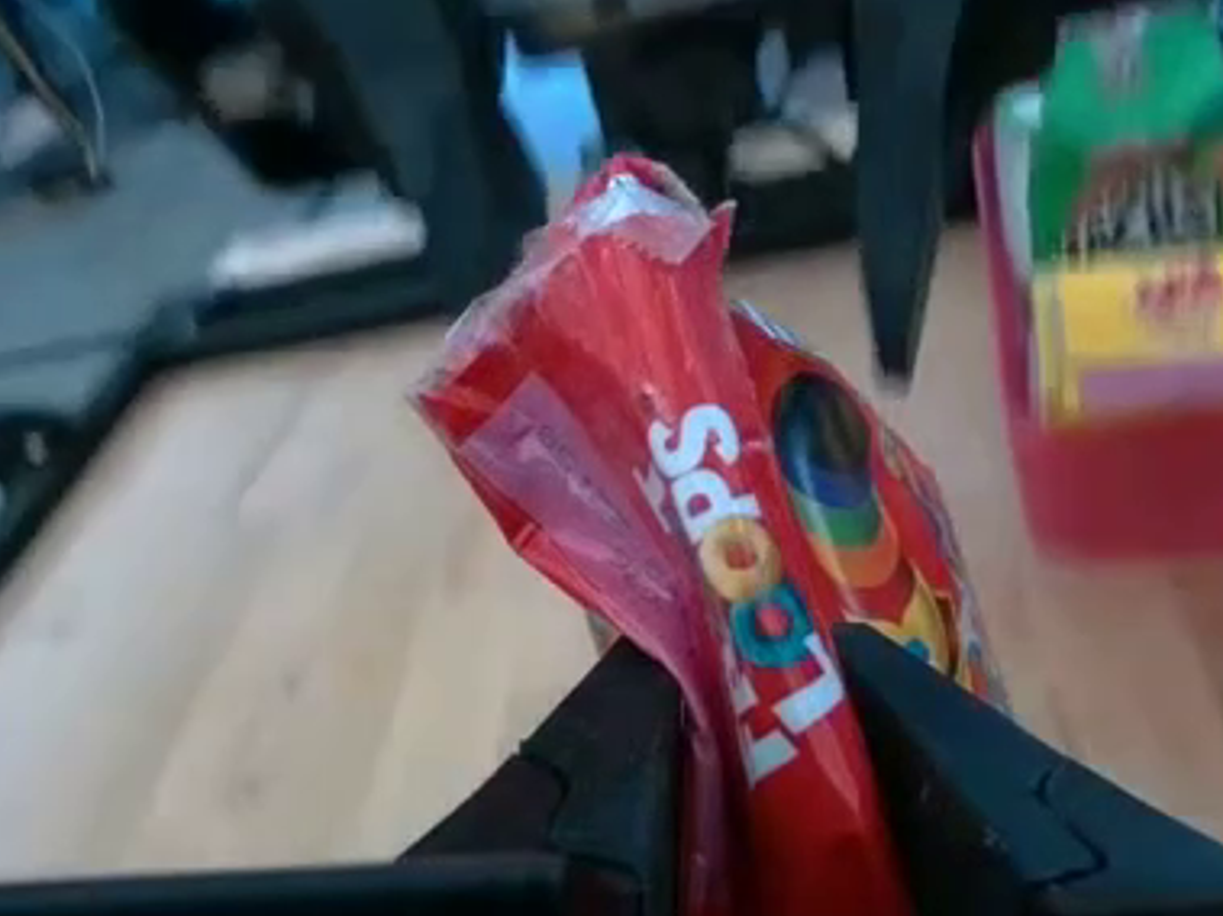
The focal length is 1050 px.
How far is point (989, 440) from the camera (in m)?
0.428
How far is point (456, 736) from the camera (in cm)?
38.0
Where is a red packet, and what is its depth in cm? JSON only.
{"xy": [592, 404], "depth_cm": 9.4}
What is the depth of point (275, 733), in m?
0.404
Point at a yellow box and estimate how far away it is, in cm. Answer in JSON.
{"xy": [1172, 327], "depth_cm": 28.5}
